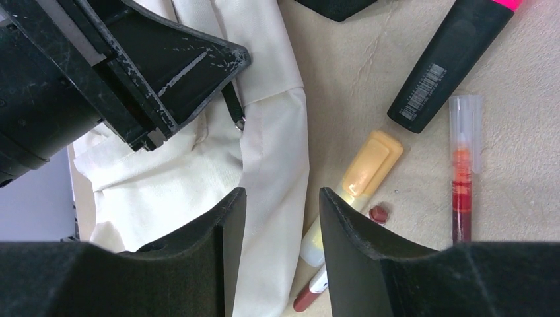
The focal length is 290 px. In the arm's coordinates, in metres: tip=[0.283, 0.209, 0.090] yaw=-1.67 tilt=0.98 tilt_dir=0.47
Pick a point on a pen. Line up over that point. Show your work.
Pen: at (462, 179)
Spot straight below the gripper: (341, 176)
Gap right in the picture ~ 0.072 m
Gap up in the picture ~ 0.004 m
Picture right, in the arm's axes = (cos(yaw), sin(yaw)) = (cos(-1.67), sin(-1.67)) = (-0.099, -0.995)
Picture up, in the arm's axes = (-sin(yaw), cos(yaw)) = (0.995, -0.099)
Move = gap right * picture right + gap up * picture up = 0.072 * (-0.099, -0.995) + 0.004 * (0.995, -0.099) = (-0.003, -0.072) m
Goal = tip + move = (0.283, 0.209) + (-0.003, -0.072) = (0.280, 0.137) m
Distance to move = sqrt((-0.003)**2 + (-0.072)**2) = 0.072 m
Lined up before moving (within 0.02 m)? 0.072 >= 0.02, so no
